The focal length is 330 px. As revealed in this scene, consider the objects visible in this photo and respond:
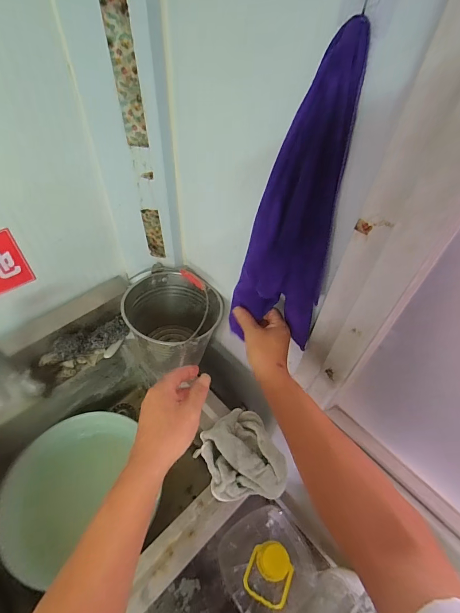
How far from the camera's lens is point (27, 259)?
0.71 m

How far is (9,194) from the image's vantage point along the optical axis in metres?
0.62

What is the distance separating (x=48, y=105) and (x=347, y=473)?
0.75m

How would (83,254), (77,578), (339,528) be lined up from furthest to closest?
(83,254)
(339,528)
(77,578)

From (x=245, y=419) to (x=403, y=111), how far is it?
634 mm

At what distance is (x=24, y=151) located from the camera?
600mm

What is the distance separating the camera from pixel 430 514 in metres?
0.59

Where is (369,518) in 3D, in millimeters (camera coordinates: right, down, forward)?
(152, 230, 356)

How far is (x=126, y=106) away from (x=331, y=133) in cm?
39.8

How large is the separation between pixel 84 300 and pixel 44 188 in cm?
30.3

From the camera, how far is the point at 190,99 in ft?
1.96

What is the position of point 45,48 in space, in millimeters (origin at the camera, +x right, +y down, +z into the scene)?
(-302, -423, 537)

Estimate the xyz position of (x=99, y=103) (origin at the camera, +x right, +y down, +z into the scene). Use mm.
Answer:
(-248, -387, 625)

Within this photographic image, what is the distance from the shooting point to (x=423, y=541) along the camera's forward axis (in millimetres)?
333

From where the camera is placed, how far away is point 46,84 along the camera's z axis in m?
0.56

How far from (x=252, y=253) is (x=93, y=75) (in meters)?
0.45

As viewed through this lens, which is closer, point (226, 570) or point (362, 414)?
point (362, 414)

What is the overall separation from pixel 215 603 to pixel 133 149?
1530 mm

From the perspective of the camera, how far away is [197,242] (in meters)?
0.79

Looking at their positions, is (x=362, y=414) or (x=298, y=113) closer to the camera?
(x=298, y=113)

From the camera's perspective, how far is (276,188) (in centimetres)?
43.1

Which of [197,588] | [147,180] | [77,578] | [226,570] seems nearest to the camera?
[77,578]

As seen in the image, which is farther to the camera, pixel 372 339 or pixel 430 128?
pixel 372 339
